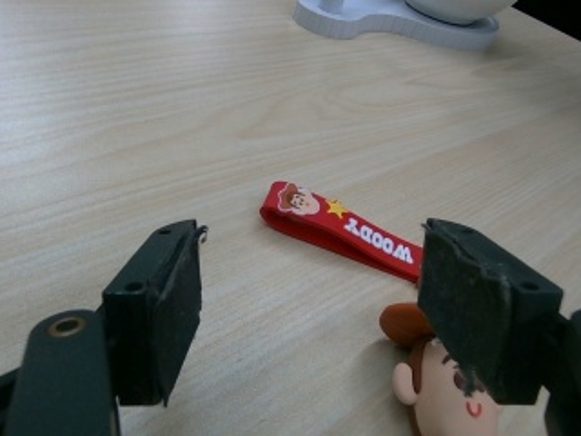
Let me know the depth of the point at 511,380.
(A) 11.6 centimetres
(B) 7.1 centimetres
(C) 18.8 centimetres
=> B
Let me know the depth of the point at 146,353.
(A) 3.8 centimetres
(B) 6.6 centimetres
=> B
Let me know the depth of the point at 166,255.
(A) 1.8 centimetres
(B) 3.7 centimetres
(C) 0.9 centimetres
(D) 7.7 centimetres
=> D
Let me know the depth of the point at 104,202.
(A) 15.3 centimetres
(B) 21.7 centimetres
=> A
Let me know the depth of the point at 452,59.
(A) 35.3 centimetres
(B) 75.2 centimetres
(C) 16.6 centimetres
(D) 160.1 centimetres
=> A
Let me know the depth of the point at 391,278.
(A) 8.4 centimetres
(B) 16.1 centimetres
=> B
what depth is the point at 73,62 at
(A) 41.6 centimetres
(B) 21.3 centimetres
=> B
